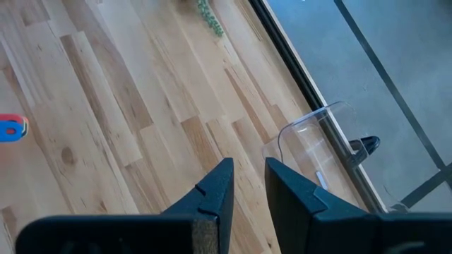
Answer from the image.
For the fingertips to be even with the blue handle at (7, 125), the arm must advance two hundred twelve millimetres.
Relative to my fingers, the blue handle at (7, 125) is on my left.
